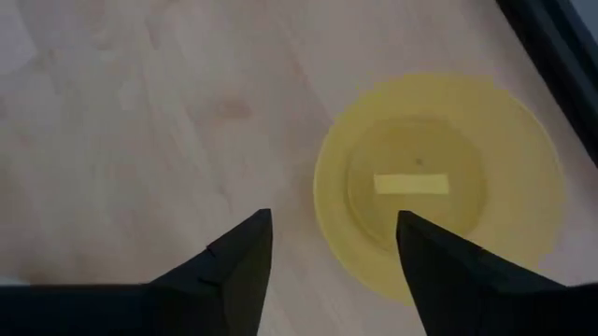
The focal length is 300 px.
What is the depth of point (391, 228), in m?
0.196
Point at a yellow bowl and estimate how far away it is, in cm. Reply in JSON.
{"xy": [509, 177], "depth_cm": 18.8}
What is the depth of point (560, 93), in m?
0.186
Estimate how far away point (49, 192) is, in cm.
22.6
